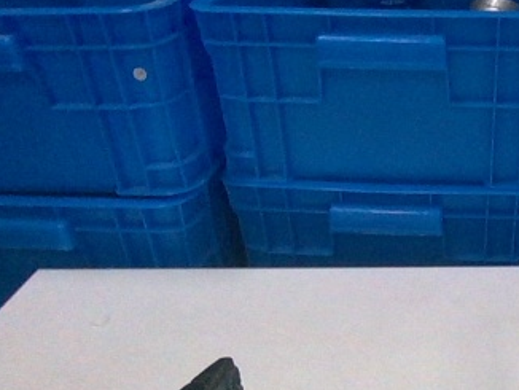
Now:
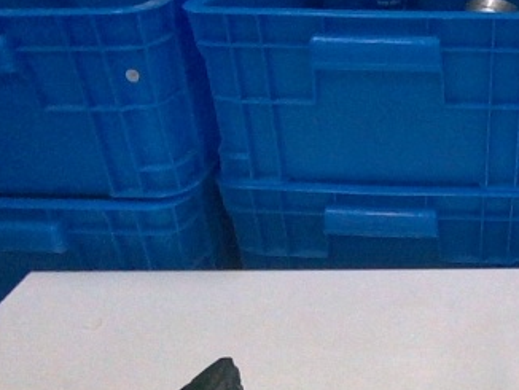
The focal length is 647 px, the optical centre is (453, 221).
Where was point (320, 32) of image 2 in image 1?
[326, 31]
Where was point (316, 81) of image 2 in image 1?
[321, 80]
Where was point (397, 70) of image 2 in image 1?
[402, 69]
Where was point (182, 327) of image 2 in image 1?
[188, 324]
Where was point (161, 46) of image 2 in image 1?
[168, 45]
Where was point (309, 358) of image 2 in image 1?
[315, 356]
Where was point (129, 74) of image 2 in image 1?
[137, 72]
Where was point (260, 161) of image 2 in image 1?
[265, 160]
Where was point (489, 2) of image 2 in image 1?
[493, 1]
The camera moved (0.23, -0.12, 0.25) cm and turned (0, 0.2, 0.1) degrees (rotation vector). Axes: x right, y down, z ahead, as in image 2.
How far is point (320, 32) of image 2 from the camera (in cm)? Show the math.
Same point in image 1: (326, 31)
Lens distortion: small
Without the rotation = (326, 31) rotated by (0, -0.2, -0.1) degrees = (323, 31)
Parallax in x = 323 − 320 = 3 px, too small to triangulate
Depth by eye ≈ 51.2 cm
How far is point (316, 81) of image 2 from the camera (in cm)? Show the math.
Same point in image 1: (321, 80)
Lens distortion: small
Without the rotation = (321, 80) rotated by (0, -0.2, -0.1) degrees = (318, 80)
Parallax in x = 318 − 316 = 2 px, too small to triangulate
Depth by eye ≈ 53.5 cm
